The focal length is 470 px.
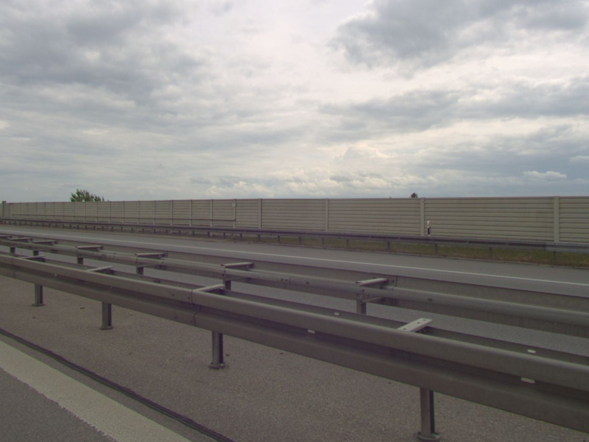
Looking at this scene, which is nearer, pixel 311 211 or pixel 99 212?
pixel 311 211

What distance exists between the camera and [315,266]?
13.6 meters

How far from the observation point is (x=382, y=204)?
21449 millimetres

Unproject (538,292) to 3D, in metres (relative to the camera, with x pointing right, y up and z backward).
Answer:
(4.74, -1.33, -9.46)

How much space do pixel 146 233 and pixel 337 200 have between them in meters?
15.4

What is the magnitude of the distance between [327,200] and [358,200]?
5.78 feet

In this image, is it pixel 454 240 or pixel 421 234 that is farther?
pixel 421 234

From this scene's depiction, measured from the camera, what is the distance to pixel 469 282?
10.6m

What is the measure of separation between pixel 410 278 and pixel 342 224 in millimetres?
11733

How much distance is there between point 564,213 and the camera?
1692cm

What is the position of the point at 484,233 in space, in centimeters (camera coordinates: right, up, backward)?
(734, -45, -1863)

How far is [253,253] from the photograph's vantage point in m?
18.2

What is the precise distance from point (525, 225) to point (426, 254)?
3.65 m

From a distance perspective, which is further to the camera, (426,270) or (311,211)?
(311,211)

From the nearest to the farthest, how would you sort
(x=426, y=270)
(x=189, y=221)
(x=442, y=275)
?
(x=442, y=275) < (x=426, y=270) < (x=189, y=221)

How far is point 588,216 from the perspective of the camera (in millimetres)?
16421

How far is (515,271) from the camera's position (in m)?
13.6

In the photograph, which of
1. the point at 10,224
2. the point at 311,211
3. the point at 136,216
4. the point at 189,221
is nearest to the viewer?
the point at 311,211

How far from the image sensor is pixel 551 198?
17127 millimetres

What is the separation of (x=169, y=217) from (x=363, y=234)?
1550 cm

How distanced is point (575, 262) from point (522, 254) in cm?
190

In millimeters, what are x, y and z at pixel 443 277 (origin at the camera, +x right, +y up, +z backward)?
(3527, -1287, -11428)

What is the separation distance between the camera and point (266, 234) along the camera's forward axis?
920 inches
